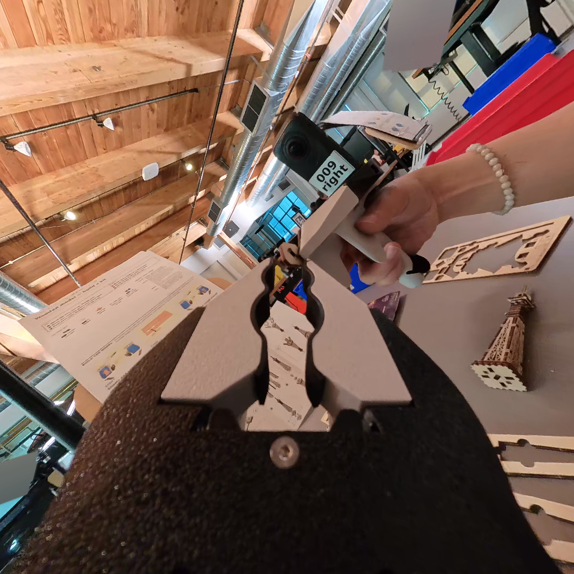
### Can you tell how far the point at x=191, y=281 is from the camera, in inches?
around 22.0in

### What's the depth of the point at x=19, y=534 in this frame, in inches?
around 64.8in

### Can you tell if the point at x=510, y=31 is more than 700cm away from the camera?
no

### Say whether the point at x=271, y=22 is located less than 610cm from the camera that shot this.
yes

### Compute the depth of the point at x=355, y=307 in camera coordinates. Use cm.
around 9.7cm

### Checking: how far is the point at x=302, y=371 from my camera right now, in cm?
around 41.1cm

